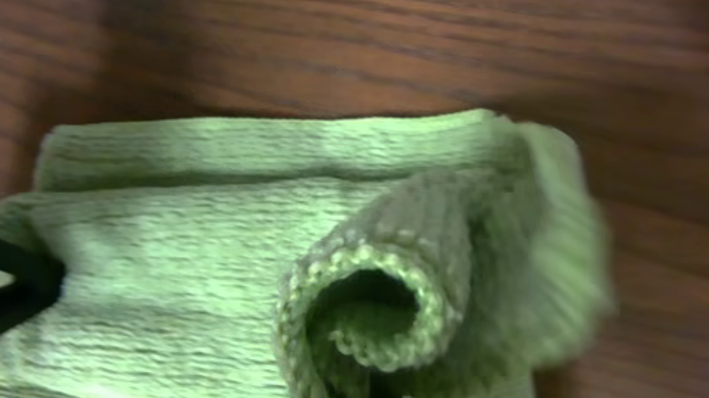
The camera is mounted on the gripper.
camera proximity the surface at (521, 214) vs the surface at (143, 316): the surface at (521, 214)
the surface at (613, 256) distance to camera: 14 cm
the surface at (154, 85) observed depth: 19 cm
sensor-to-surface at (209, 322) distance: 16 cm
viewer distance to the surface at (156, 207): 17 cm
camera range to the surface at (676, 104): 15 cm
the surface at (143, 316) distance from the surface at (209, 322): 3 cm
